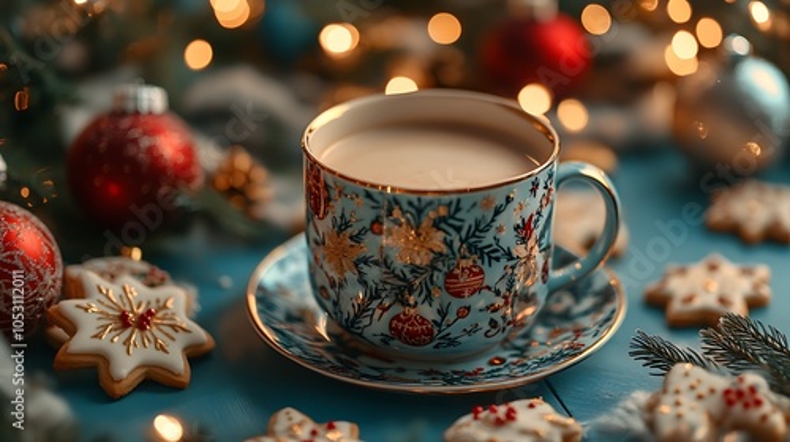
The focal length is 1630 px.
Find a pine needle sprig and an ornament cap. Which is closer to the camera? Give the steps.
Pine needle sprig: at (665, 354), depth: about 64.9 cm
Ornament cap: at (139, 98), depth: about 73.3 cm
Depths: 64.9 < 73.3
Closer to the camera: pine needle sprig
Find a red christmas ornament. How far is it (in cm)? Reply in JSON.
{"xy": [133, 161], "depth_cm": 72.7}
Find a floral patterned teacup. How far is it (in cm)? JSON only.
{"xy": [438, 220], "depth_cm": 62.2}
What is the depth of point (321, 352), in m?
0.662
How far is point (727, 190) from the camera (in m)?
0.793
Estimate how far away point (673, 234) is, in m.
0.768
